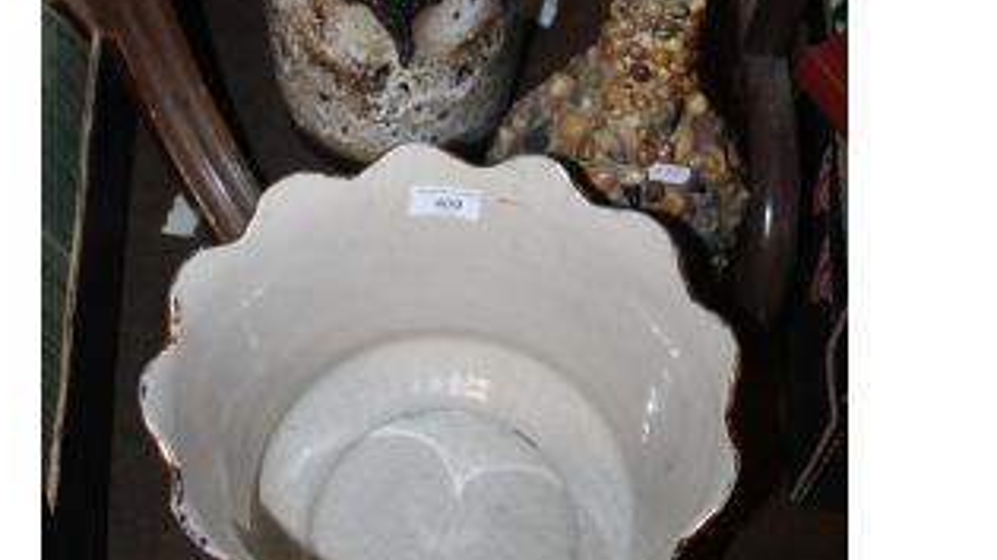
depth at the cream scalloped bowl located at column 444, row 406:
104.6 cm.
